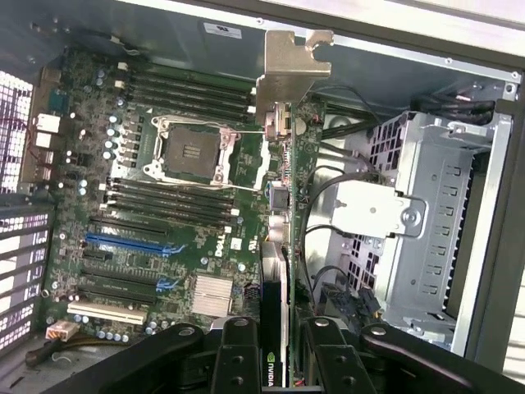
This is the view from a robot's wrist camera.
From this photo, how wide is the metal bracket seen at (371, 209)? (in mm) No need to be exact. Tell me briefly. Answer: Side to side, the width of the metal bracket seen at (371, 209) is about 48mm.
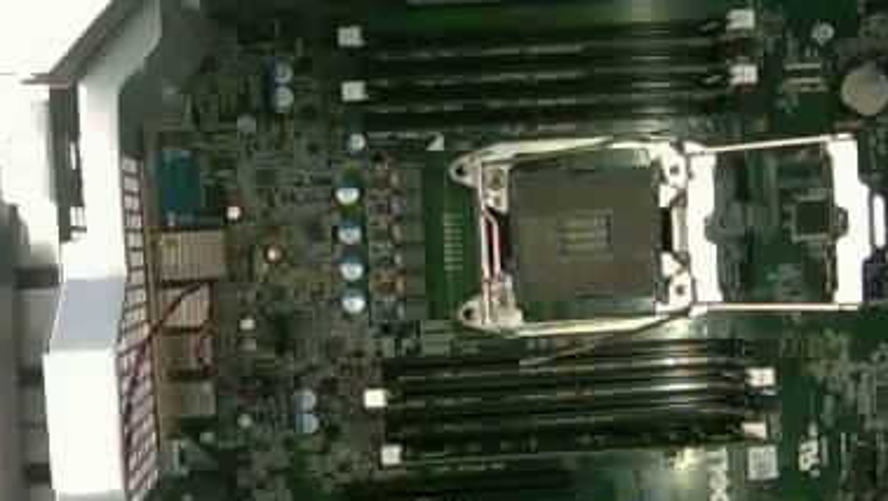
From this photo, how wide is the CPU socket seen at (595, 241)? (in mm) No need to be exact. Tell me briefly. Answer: Side to side, the width of the CPU socket seen at (595, 241) is about 69mm.
